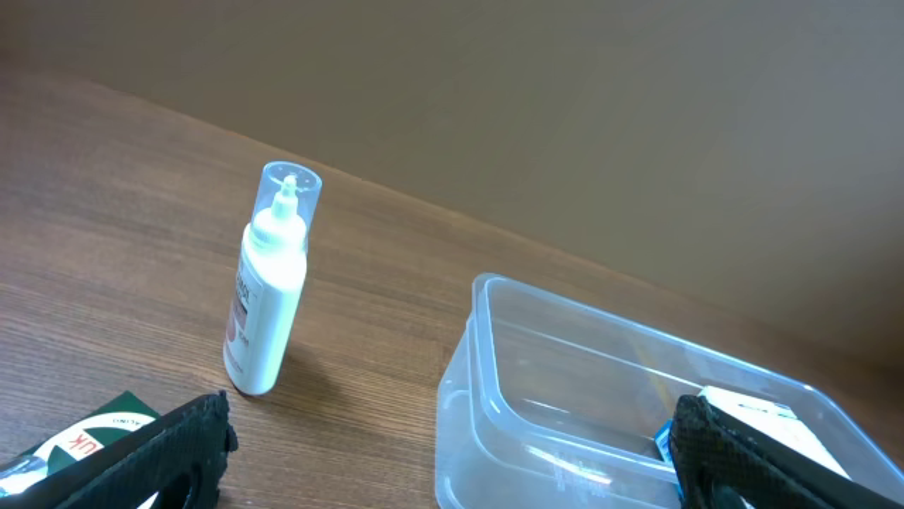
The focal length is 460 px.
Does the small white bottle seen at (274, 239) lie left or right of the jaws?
Should be left.
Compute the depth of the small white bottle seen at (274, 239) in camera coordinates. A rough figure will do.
It's about 24 cm away.
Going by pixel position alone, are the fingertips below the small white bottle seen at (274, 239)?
Yes.
